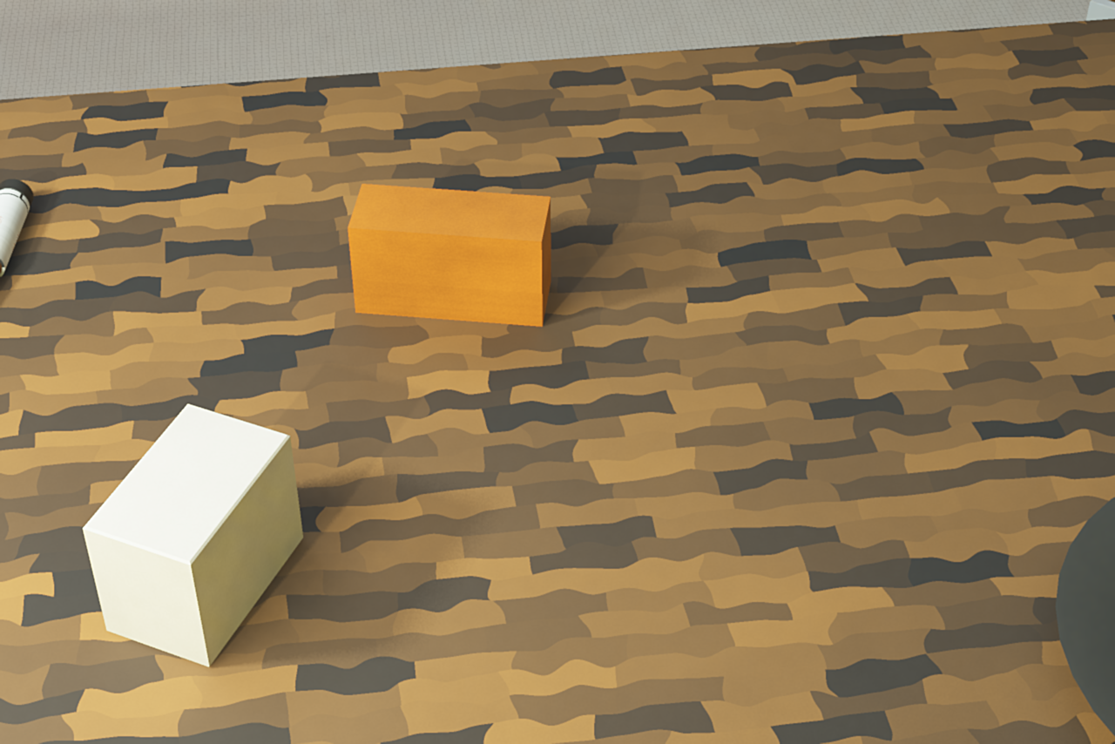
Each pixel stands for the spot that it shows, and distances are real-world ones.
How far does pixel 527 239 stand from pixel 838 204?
0.170 m

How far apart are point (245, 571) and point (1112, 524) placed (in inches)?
12.60

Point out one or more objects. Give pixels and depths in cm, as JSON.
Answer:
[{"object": "block", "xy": [450, 254], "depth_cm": 82.2}]

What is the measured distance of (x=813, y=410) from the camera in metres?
0.802

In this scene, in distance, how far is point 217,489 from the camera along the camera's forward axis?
69.3cm

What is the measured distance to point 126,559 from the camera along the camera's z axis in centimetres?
68.1

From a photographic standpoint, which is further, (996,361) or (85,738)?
(996,361)

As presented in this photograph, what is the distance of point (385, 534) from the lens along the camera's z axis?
752 millimetres

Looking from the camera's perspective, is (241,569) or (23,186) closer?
(241,569)

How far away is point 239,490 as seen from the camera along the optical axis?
692 millimetres

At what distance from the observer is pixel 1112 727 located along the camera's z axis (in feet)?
2.181

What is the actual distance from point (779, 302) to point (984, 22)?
5.046 feet

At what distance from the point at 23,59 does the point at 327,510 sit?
1.615 m

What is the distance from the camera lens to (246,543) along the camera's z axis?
0.703 meters

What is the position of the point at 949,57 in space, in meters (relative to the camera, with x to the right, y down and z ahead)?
(0.197, -0.158, 0.997)

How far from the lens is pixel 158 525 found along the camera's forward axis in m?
0.680

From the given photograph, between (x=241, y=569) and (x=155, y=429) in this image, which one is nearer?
(x=241, y=569)

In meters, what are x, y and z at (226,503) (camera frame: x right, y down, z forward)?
(-0.115, 0.046, 0.688)
